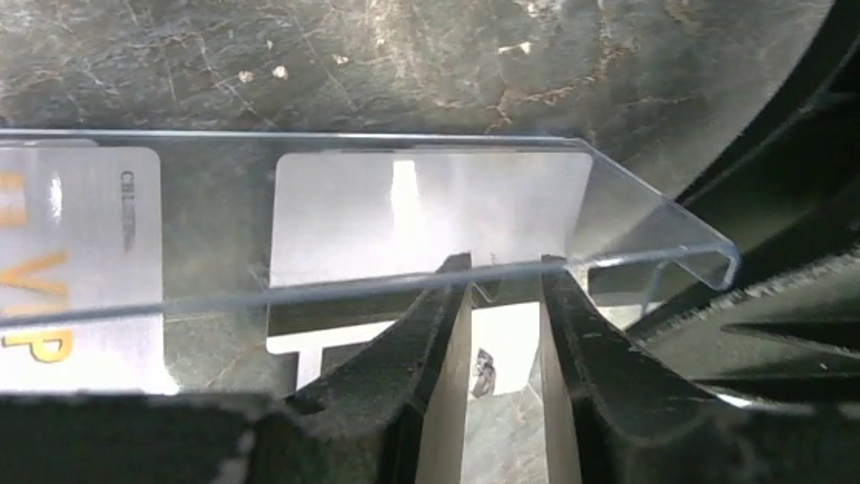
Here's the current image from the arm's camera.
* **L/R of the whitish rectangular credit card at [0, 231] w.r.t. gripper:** Left
